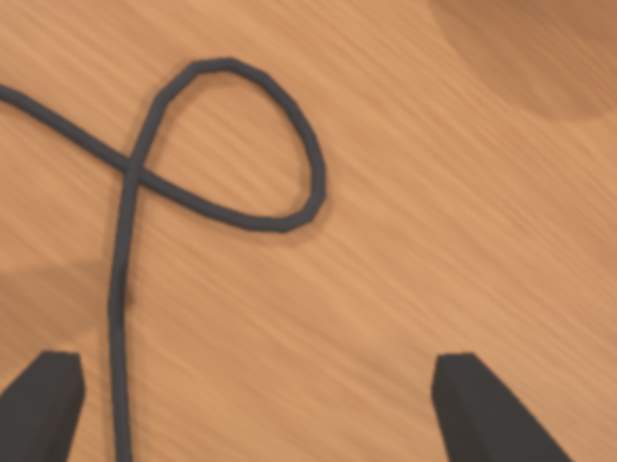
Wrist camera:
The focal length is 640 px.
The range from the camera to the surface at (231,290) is 203 mm.
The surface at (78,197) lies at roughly 194 mm from the camera.
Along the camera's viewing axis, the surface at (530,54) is 244 mm out.
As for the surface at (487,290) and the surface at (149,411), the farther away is the surface at (487,290).
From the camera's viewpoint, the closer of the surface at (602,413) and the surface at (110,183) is the surface at (110,183).
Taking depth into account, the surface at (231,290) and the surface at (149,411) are 47 mm apart.
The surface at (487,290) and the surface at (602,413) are 76 mm apart.
